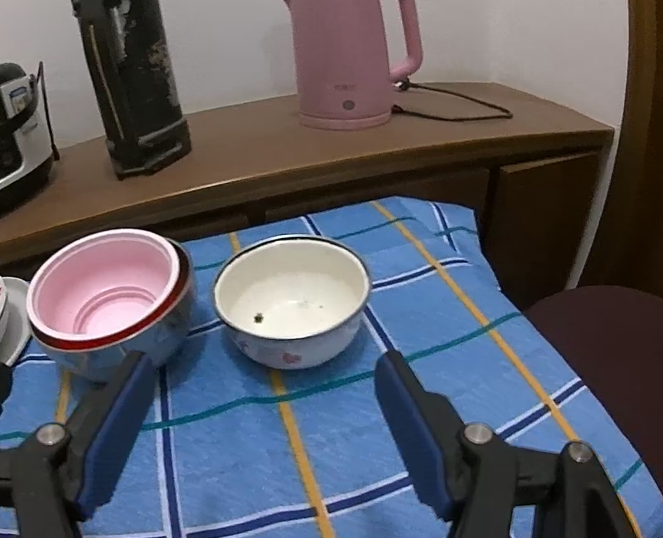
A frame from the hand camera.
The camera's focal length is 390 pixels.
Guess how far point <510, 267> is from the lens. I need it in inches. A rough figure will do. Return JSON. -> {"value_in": 25}
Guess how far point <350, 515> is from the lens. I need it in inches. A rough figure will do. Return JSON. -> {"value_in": 7}
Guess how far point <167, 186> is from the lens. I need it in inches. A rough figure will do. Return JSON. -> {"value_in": 15}
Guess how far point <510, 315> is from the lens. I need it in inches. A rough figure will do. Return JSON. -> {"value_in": 11}
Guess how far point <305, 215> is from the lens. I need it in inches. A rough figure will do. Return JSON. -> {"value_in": 16}
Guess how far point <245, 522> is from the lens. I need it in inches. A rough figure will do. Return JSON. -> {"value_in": 7}
